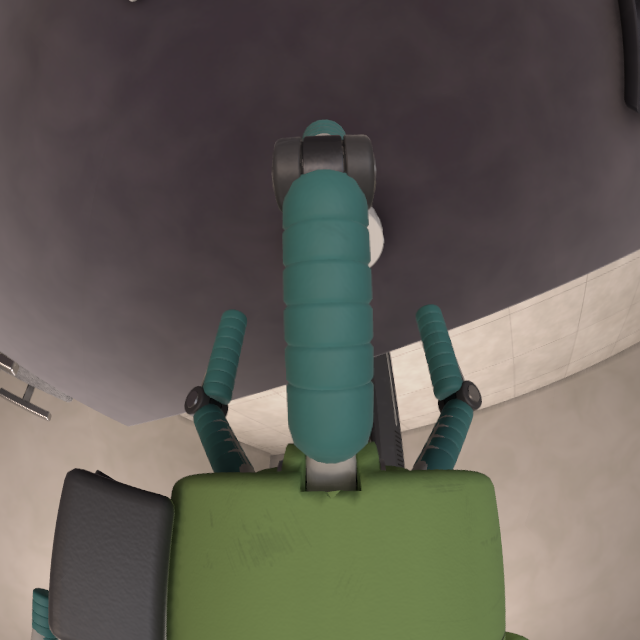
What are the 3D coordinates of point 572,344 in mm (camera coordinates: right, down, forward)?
(1745, 169, 1580)

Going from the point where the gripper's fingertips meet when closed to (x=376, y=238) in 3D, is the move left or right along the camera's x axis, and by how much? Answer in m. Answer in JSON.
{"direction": "right", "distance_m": 0.027}

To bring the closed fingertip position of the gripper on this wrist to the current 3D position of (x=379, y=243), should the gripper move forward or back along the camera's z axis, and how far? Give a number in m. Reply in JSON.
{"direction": "forward", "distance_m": 0.033}

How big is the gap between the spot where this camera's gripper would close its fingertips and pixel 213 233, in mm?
87

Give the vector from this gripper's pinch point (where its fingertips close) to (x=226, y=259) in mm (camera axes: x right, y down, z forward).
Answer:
(-66, -17, 59)

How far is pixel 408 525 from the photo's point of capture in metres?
0.035

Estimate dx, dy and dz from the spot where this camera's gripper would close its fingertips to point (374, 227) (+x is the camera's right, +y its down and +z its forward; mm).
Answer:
(25, -27, 25)

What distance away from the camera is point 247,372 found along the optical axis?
301 mm

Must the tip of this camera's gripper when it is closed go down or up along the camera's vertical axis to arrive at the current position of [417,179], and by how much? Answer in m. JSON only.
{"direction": "up", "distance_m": 0.054}

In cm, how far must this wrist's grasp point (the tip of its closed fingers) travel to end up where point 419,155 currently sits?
7.9

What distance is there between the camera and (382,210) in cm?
16.2

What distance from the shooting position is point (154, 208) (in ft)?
0.513

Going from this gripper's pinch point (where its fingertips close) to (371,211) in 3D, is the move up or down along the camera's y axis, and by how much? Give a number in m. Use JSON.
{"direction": "up", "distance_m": 0.036}

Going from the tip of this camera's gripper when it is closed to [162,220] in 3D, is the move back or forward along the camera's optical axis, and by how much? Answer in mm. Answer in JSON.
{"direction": "forward", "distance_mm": 33}

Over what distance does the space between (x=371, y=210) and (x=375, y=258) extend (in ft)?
0.095

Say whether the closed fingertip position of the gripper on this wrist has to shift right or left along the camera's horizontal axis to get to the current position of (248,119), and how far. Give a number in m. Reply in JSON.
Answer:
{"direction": "left", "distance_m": 0.039}

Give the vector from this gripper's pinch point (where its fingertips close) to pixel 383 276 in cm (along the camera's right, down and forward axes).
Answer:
(3.9, -0.7, 7.0)

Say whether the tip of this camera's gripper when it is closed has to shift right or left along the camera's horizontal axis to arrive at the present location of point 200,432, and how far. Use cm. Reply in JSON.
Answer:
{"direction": "left", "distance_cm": 5.1}
